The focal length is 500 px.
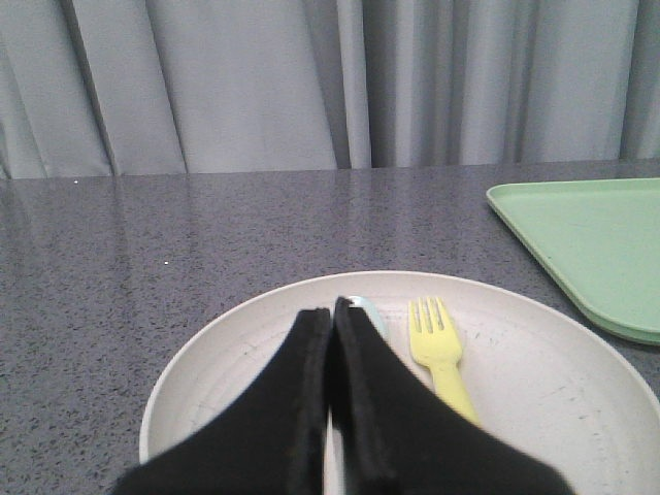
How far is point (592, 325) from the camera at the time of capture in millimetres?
294

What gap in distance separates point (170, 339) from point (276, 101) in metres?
0.395

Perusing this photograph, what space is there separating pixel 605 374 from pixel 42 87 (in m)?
0.649

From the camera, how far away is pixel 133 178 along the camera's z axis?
0.641 metres

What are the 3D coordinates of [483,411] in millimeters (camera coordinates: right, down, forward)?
(69, 85, 230)

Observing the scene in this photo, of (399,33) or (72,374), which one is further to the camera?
(399,33)

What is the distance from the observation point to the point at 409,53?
0.602 m

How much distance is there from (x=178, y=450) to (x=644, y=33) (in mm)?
705

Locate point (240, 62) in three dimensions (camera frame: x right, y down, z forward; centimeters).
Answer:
(-10.8, -19.4, 60.8)

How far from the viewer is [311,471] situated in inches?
2.64

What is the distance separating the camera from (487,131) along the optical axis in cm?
63.4

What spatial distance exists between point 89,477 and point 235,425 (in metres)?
0.175

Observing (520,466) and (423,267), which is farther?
(423,267)

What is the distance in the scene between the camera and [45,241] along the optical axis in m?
0.454

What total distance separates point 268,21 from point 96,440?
0.496 metres

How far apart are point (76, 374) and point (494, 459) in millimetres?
263

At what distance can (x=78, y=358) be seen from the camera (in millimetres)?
283

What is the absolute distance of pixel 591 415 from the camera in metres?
0.217

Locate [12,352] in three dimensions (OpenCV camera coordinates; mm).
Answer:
(-181, 73, 291)

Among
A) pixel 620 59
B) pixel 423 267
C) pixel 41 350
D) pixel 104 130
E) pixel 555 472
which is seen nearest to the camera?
pixel 555 472

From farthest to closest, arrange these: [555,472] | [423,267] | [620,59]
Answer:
[620,59]
[423,267]
[555,472]

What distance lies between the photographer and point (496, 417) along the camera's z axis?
22.6 centimetres

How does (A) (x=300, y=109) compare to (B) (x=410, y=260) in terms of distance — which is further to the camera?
(A) (x=300, y=109)
